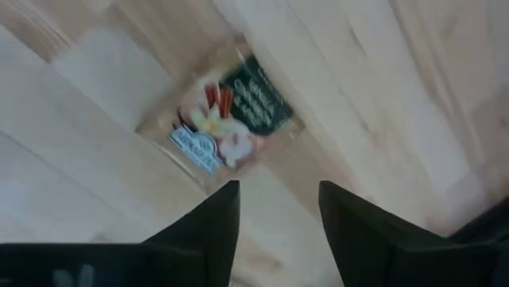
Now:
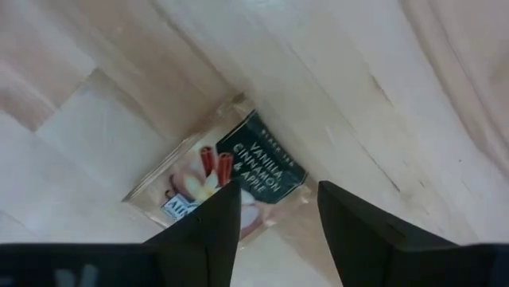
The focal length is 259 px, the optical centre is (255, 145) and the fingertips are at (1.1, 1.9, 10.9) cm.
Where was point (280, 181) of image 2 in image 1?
[272, 114]
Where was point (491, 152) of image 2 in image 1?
[440, 98]
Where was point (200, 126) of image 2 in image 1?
[203, 63]
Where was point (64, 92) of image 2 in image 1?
[80, 26]
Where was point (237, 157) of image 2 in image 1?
[236, 92]
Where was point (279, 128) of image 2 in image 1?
[272, 69]
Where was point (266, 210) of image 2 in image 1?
[258, 144]
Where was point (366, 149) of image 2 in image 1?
[343, 93]
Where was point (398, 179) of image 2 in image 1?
[367, 120]
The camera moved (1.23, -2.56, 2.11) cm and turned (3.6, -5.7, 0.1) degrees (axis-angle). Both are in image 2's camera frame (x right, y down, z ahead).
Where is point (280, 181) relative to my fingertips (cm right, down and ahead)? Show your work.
Match in image 1: (272, 114)
Lens distortion: small
Corrected for the turn = (272, 114) rotated by (-3.6, 5.7, -0.1) degrees = (298, 130)
Shift in y = 130 − 181 = -51 px
Pixels from centre = 130 − 145 = -15 px
Depth = (focal length × move down − pixels from centre × move ahead) ÷ shift = (259 × (-2.56) − (-15) × 2.11) ÷ (-51) = (-663.04 − (-31.65)) ÷ (-51) = -631.39 ÷ (-51) = 12.4 cm
Right of the camera = (x − centre x) × depth ÷ focal length = (280 − 255) × 12.4 ÷ 259 = 1.2 cm
Down from the camera = (y − centre y) × depth ÷ focal length = (181 − 145) × 12.4 ÷ 259 = 1.7 cm
From the fingertips = (right, down, depth) − fingertips = (1.2, 1.7, 12.4) − (1.1, 1.9, 10.9) = (0.1, -0.2, 1.5) cm
Would the fingertips close on that exact spot? maybe
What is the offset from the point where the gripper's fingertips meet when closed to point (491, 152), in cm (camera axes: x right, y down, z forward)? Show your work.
Match in image 1: (440, 98)
Lens distortion: small
Corrected for the turn = (440, 98) rotated by (-3.6, 5.7, -0.1) degrees = (480, 111)
Shift in y = 111 − 152 = -41 px
Pixels from centre = 111 − 145 = -34 px
Depth = (focal length × move down − pixels from centre × move ahead) ÷ shift = (259 × (-2.56) − (-34) × 2.11) ÷ (-41) = (-663.04 − (-71.74)) ÷ (-41) = -591.3 ÷ (-41) = 14.4 cm
Right of the camera = (x − centre x) × depth ÷ focal length = (491 − 255) × 14.4 ÷ 259 = 13.1 cm
Down from the camera = (y − centre y) × depth ÷ focal length = (152 − 145) × 14.4 ÷ 259 = 0.4 cm
From the fingertips = (right, down, depth) − fingertips = (13.1, 0.4, 14.4) − (1.1, 1.9, 10.9) = (12.0, -1.5, 3.5) cm
Would the fingertips close on that exact spot? no
